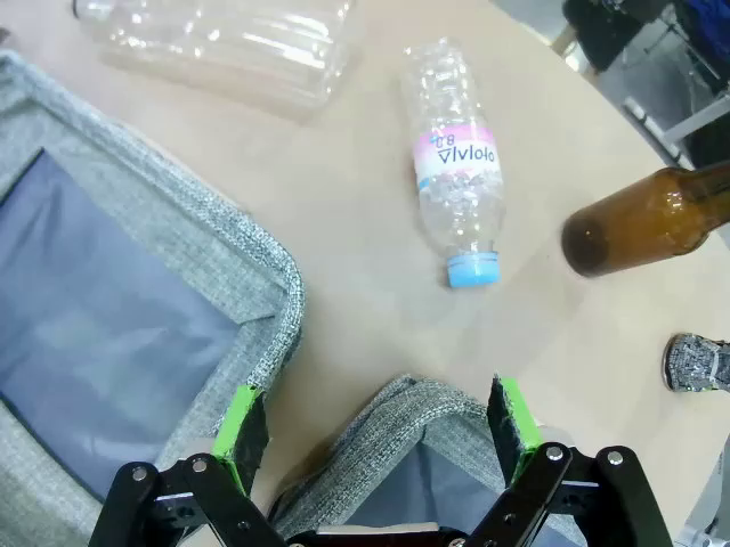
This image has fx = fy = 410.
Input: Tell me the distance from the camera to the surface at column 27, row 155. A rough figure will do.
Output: about 22 centimetres
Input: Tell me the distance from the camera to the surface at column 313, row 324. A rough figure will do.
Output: about 26 centimetres
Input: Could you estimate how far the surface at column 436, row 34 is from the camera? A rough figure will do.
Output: about 30 centimetres
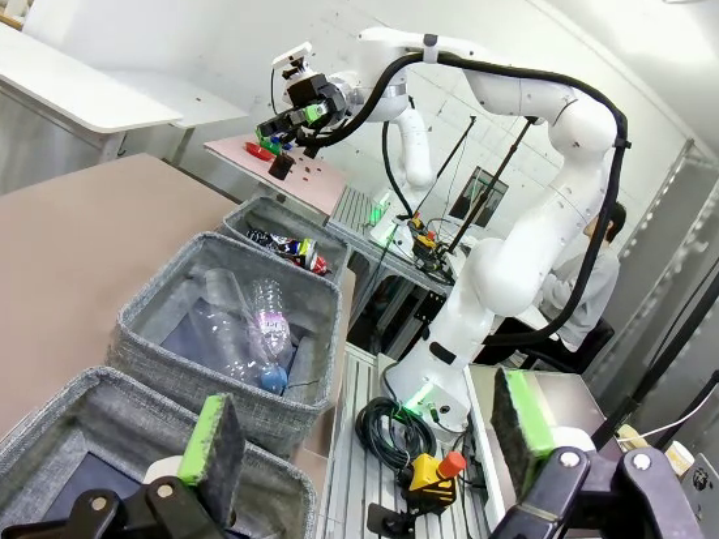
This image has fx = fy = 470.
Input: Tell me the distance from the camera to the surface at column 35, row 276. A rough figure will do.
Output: about 49 centimetres
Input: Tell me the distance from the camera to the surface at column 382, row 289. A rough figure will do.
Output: about 262 centimetres
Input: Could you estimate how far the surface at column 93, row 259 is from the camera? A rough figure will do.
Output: about 59 centimetres
